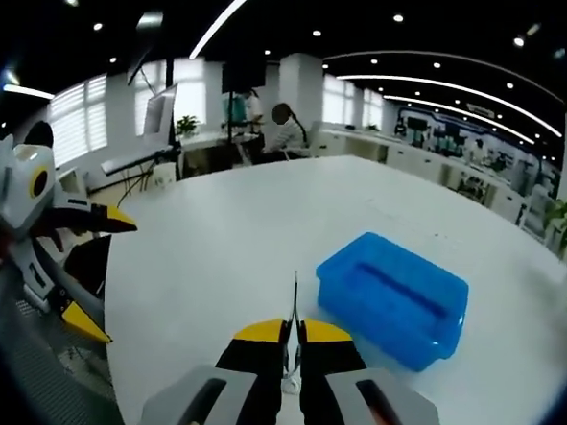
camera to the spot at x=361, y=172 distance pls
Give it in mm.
776 millimeters
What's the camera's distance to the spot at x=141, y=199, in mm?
505 millimeters
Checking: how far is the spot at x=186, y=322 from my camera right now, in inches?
7.3 inches
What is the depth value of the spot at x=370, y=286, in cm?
24.2 centimeters
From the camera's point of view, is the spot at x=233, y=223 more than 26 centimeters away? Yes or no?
yes
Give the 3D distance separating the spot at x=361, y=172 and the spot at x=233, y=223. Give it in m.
0.596 meters
